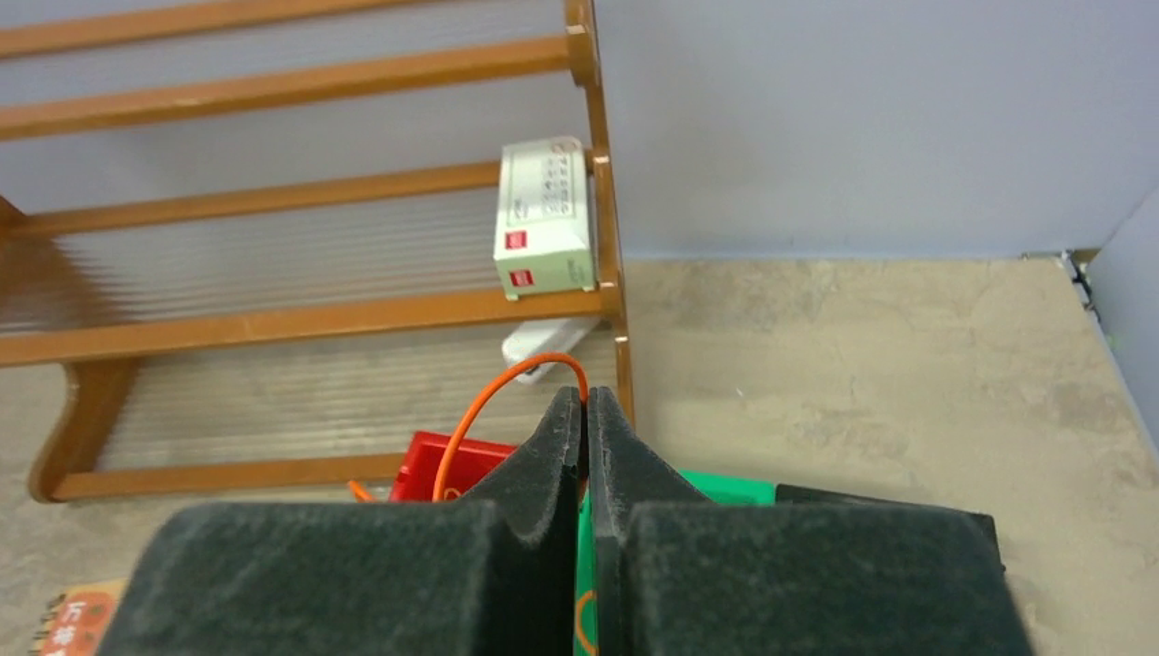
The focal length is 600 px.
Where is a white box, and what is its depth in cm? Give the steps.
Location: (541, 217)
Edge pixels: (496, 221), (588, 214)
Apparent size = sqrt((588 - 496)^2 + (221 - 214)^2) = 92 px
Physical size: about 5.5 cm
Distance = focal length * physical size / apparent size = 600 * 5.5 / 92 = 35.9 cm
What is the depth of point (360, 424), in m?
0.511
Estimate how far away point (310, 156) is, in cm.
44.5
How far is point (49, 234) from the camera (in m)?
0.467
